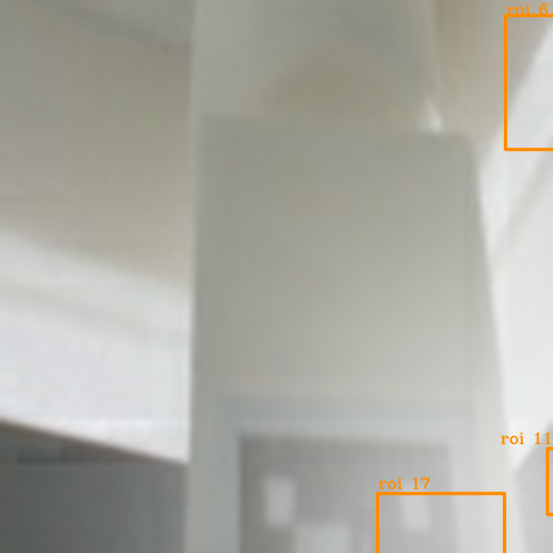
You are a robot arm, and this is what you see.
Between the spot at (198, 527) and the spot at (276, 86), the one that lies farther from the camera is the spot at (276, 86).
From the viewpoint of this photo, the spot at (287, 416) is 8.4 centimeters away.
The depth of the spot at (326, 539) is 8.0 centimeters.
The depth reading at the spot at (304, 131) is 9.5 centimeters.
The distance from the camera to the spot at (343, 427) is 8.4 centimeters.
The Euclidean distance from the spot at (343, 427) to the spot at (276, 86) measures 2.8 centimeters.
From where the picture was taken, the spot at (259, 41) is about 10.3 centimeters away.
